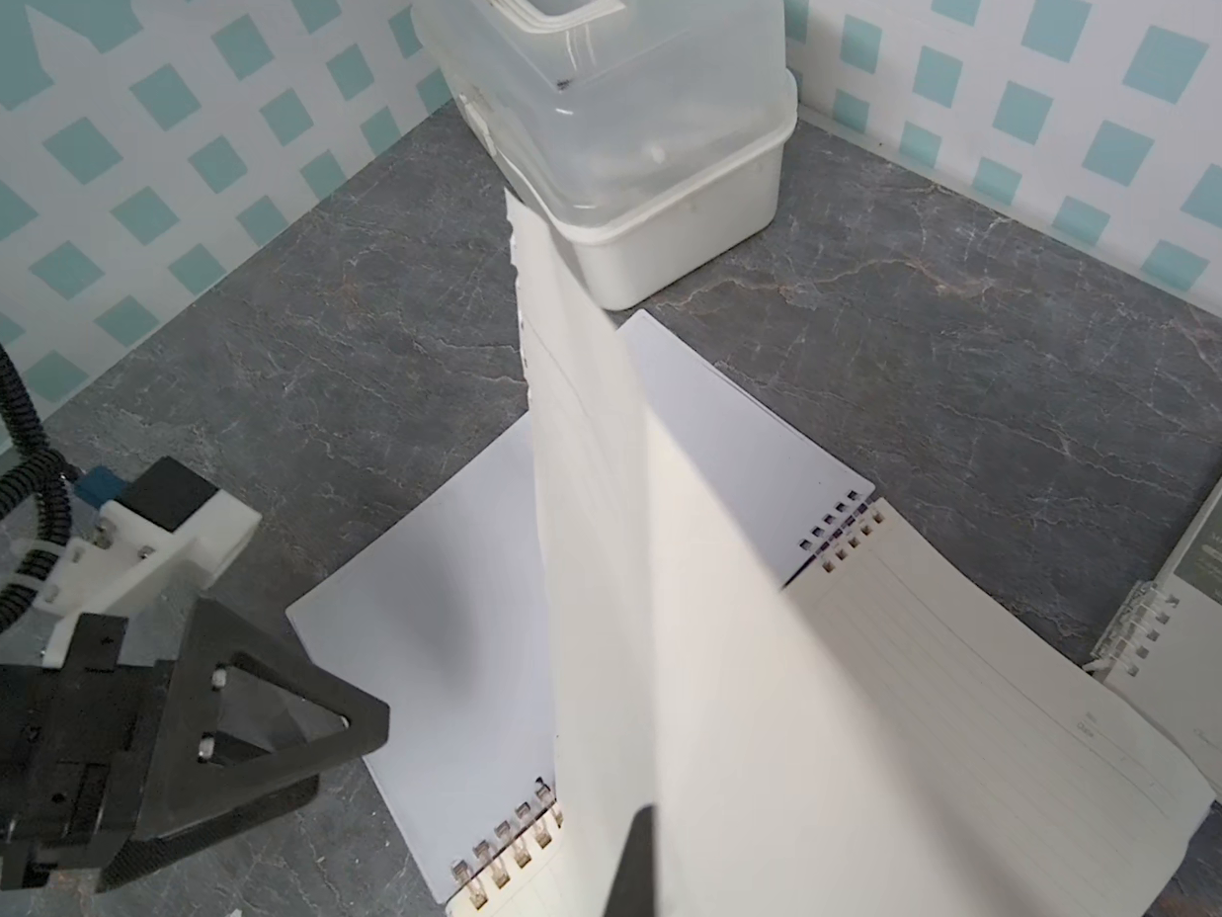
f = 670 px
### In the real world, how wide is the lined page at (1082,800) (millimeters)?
84 millimeters

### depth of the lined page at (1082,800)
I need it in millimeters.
287 millimeters

